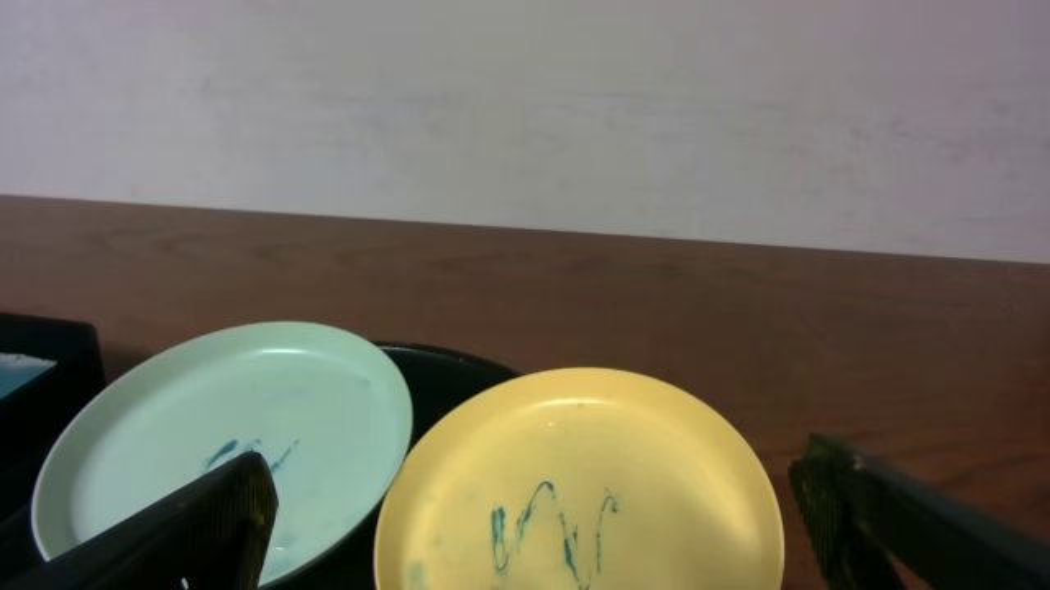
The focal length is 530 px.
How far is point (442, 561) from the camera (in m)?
0.257
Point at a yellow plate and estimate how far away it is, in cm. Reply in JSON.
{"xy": [573, 476], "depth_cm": 29.1}
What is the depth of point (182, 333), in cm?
41.9
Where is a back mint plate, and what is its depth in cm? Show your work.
Pixel: (230, 428)
Edges: (67, 427), (398, 467)
Span in pixels = sqrt((398 - 67)^2 + (467 - 427)^2) = 333 px
Actual span: about 17.9 cm
Depth = focal length * actual span / span in pixels = 530 * 17.9 / 333 = 28.5 cm
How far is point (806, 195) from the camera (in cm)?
57.0
